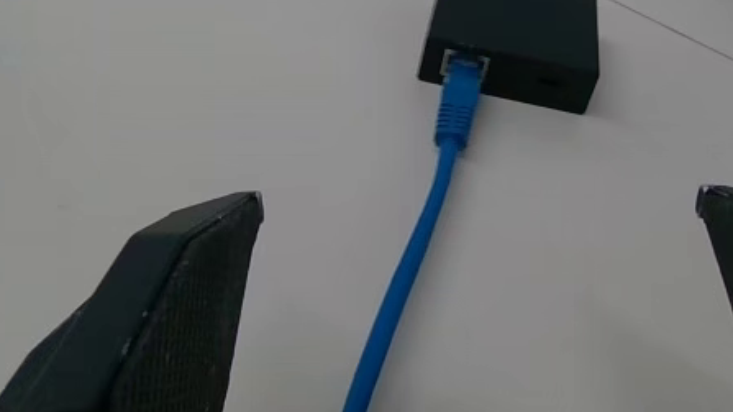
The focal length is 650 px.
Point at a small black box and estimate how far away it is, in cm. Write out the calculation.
Position in the image: (528, 28)
Edge pixels: (432, 20), (598, 55)
Size in pixels = √((598 - 432)² + (55 - 20)²) = 170 px
Actual size ≈ 5.5 cm
Depth = focal length × actual size / size in pixels = 650 × 5.5 / 170 = 21.0 cm
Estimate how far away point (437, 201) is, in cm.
17.2
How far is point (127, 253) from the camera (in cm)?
7.3
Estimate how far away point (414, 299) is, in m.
0.155
